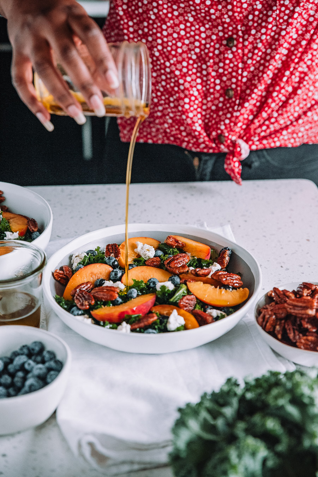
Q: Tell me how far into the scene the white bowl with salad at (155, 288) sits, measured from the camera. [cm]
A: 65.4cm
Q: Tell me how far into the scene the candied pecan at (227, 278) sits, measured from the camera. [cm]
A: 65.0cm
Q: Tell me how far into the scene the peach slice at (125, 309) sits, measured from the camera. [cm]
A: 60.1cm
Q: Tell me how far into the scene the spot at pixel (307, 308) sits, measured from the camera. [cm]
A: 57.7cm
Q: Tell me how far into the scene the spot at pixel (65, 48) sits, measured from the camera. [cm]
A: 54.5cm
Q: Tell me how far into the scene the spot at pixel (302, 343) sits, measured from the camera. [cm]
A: 56.5cm
